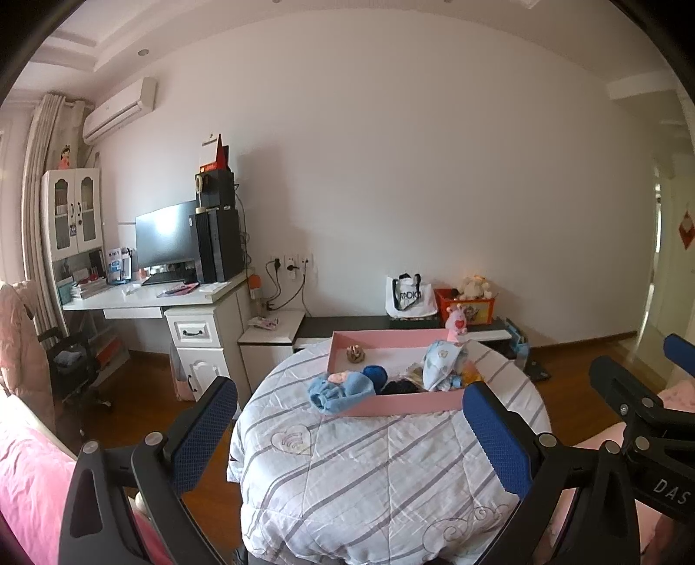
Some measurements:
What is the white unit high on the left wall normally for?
Cooling or heating the room
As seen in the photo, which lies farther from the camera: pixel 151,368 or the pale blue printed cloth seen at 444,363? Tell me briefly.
Pixel 151,368, I'd say.
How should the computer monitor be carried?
Hold it upright by its frame or stand with both hands, without pressing on the screen.
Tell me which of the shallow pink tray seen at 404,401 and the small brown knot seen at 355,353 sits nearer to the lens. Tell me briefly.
The shallow pink tray.
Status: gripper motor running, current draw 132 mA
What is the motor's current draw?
132 mA
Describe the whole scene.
A bedroom has a round table with a striped white cover, holding a pink box of cloths and small items. A white desk with a monitor and a dark computer tower stands on the left, beside a chair. Pink bedding shows at the lower edges, and black gripper parts with blue pads reach in from the front.
